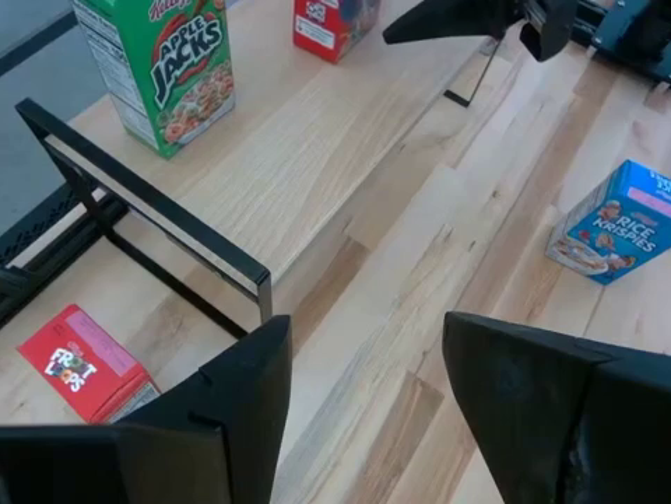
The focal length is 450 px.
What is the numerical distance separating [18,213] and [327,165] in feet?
4.488

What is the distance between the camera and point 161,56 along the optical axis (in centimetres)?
25.4

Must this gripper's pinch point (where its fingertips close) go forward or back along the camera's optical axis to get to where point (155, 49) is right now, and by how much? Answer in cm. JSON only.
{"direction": "forward", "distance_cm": 13.7}

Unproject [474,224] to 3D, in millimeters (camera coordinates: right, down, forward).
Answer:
(155, -30, 508)

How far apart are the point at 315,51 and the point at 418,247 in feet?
0.725

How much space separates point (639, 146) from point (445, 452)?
1.584ft

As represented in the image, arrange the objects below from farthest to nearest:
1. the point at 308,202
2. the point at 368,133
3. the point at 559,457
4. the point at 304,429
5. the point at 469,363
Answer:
the point at 304,429
the point at 368,133
the point at 308,202
the point at 469,363
the point at 559,457

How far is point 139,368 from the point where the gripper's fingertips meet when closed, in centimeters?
21.8

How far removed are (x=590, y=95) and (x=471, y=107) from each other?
182 mm

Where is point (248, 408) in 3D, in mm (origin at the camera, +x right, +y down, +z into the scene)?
(-13, 23, 67)

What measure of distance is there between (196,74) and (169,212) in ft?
0.304

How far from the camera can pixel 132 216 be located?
456 millimetres

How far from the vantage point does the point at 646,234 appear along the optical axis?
1.346ft

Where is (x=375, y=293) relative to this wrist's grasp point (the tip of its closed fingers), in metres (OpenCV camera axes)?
(0.032, 0.021, 0.345)

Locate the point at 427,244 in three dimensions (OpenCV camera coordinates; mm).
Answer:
(98, -8, 488)

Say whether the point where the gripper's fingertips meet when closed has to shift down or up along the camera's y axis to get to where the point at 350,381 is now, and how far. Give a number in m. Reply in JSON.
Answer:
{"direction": "down", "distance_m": 0.097}

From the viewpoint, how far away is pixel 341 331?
0.432m

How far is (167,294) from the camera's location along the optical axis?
1.390 feet

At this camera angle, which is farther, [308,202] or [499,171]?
[499,171]

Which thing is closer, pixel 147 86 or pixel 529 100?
pixel 147 86

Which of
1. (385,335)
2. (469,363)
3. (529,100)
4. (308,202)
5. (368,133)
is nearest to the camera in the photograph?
(469,363)

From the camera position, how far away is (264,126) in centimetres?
34.1

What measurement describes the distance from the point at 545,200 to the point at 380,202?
199 millimetres

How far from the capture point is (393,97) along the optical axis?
14.60 inches

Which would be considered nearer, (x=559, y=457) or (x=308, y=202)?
(x=559, y=457)

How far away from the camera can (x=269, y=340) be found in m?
0.088

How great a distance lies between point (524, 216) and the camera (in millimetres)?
523
